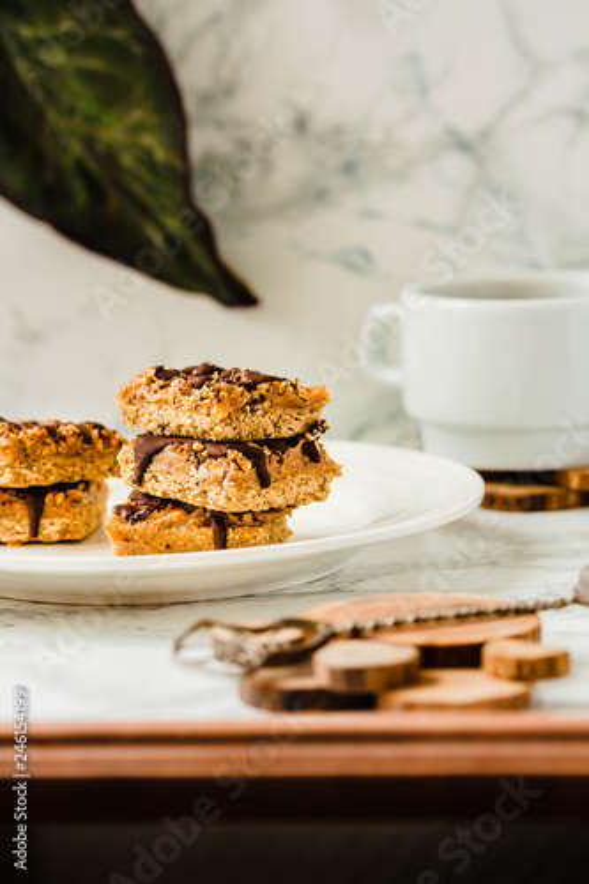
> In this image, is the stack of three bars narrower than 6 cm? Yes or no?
no
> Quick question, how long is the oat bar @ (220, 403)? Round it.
6 cm
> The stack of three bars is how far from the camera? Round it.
54 cm
